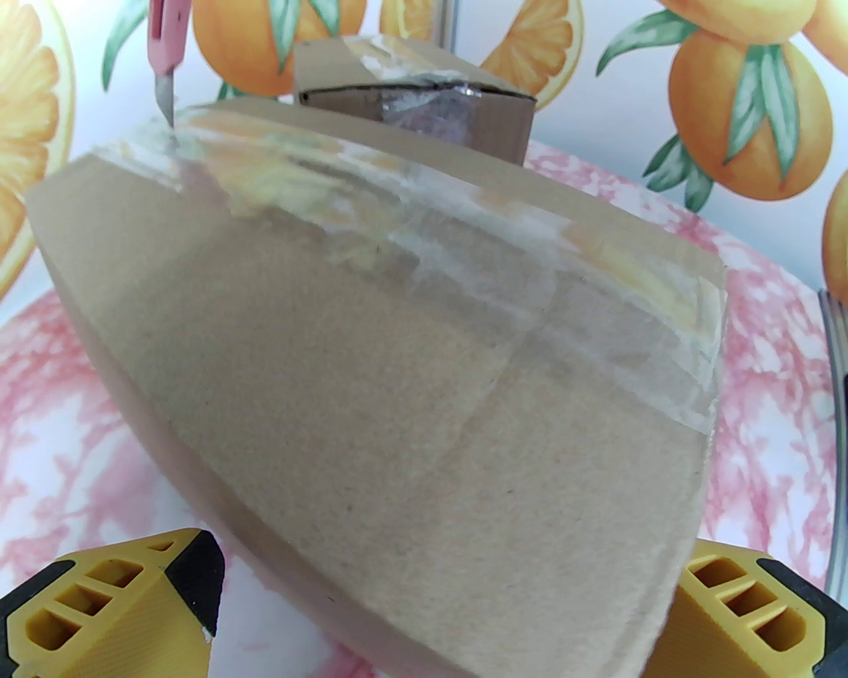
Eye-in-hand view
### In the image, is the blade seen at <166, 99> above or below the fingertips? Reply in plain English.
In the image, the blade seen at <166, 99> is above the fingertips.

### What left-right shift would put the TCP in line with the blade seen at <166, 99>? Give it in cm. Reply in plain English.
The lateral shift required before the jaws line up with the blade seen at <166, 99> is 8.7 cm to the left.

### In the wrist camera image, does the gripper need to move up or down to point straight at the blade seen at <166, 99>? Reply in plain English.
Going by the hand-eye camera, the hand must shift toward the blade seen at <166, 99> up.

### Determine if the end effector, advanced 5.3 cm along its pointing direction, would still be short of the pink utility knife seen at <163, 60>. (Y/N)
Y.

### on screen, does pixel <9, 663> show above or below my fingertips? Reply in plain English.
In the frame, pixel <9, 663> is below the fingertips.

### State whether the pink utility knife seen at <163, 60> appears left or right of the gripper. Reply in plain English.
Horizontally, the pink utility knife seen at <163, 60> is offset from the gripper to the left.

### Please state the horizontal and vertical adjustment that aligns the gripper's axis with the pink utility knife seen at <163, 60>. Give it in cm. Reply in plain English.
In the tool frame, pointing the fingers straight at the pink utility knife seen at <163, 60> calls for a shift of 8.0 cm to the left and 12.0 cm up.

